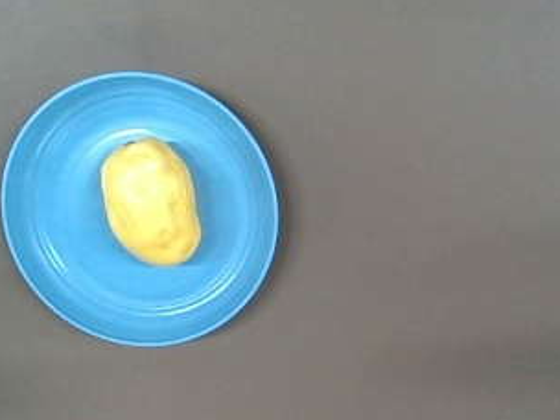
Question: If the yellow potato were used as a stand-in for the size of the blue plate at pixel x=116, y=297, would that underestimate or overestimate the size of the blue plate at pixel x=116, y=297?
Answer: underestimate

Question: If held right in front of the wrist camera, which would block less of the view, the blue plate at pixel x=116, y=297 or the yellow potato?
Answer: the yellow potato

